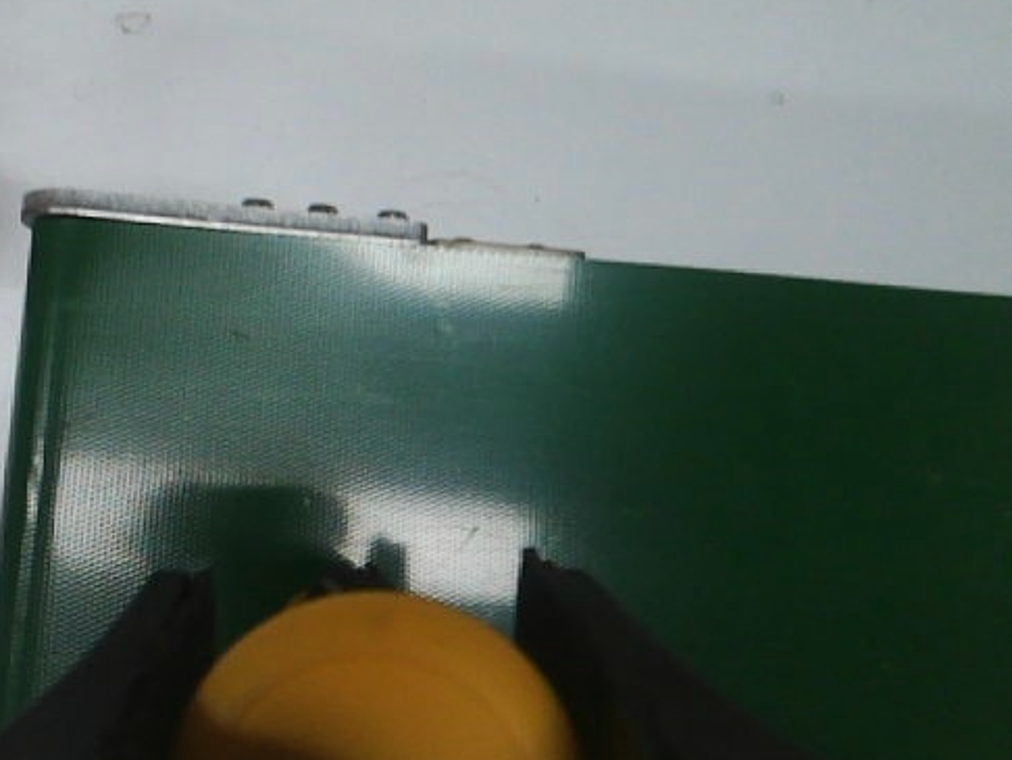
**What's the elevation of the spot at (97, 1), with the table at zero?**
0.0 cm

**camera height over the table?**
26.6 cm

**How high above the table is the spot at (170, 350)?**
6.8 cm

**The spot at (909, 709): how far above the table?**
6.8 cm

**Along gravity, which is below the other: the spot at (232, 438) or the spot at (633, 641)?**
the spot at (232, 438)

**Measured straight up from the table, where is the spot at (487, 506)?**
6.8 cm

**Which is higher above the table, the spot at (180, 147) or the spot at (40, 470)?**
the spot at (40, 470)

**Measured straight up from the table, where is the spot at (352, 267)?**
6.9 cm

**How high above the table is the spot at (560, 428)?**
6.8 cm

